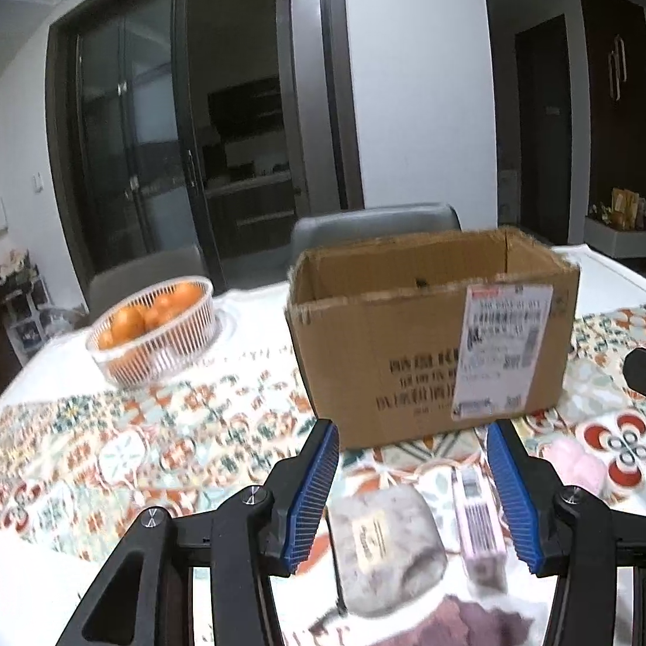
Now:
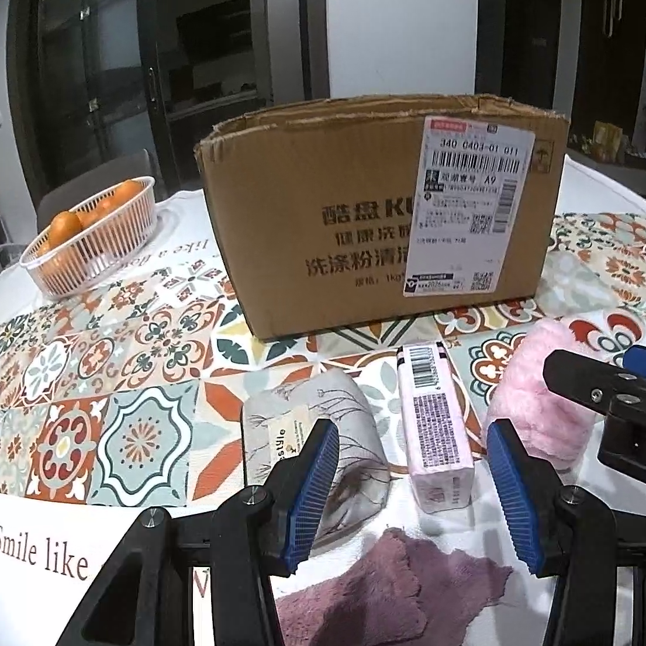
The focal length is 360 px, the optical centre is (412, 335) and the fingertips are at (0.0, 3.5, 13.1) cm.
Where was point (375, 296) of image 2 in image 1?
[429, 420]
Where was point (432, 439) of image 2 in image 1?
[478, 534]
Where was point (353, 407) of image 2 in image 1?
[419, 511]
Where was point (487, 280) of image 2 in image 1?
[517, 401]
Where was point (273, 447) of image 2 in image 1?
[357, 540]
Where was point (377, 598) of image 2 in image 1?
[436, 640]
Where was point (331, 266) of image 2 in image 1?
[396, 401]
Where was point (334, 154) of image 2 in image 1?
[398, 322]
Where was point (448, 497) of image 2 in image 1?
[489, 572]
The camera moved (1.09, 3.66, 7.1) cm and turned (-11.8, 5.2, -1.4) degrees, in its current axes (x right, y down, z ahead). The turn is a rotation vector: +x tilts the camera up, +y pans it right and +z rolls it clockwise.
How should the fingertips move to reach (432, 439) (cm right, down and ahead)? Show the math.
In image 1: (478, 534)
Lens distortion: too large to triangulate
Depth ~ 14.3 cm
Right of the camera = (x - centre x) * depth / focal length = (432 - 412) * 14.3 / 360 = 0.8 cm
Down from the camera = (y - centre y) * depth / focal length = (439 - 335) * 14.3 / 360 = 4.1 cm
From the fingertips = (right, down, depth) - fingertips = (0.8, 4.1, 14.3) - (0.0, 3.5, 13.1) = (0.8, 0.6, 1.2) cm
Between the fingers? maybe
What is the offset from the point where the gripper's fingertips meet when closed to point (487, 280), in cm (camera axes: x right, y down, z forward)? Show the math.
In image 1: (517, 401)
Lens distortion: too large to triangulate
Depth ~ 26.3 cm
Right of the camera = (x - centre x) * depth / focal length = (487 - 412) * 26.3 / 360 = 5.5 cm
Down from the camera = (y - centre y) * depth / focal length = (280 - 335) * 26.3 / 360 = -4.0 cm
From the fingertips = (right, down, depth) - fingertips = (5.5, -4.0, 26.3) - (0.0, 3.5, 13.1) = (5.5, -7.5, 13.2) cm
Between the fingers? no
